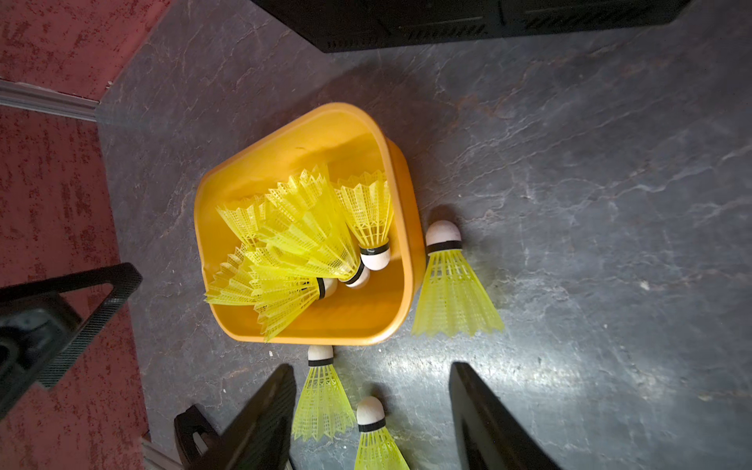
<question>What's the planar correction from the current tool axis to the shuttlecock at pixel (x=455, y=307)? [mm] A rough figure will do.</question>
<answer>54 mm to the right; 31 mm down</answer>
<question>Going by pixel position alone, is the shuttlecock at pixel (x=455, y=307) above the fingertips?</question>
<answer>Yes</answer>
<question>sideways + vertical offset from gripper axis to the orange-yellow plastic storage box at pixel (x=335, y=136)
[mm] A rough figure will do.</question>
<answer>33 mm to the left; 54 mm up</answer>
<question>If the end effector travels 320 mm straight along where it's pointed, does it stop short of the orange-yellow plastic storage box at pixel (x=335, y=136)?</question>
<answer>No</answer>
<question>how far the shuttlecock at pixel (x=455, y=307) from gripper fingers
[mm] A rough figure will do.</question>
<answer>95 mm</answer>
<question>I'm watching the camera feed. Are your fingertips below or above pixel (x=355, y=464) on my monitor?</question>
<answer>Above</answer>
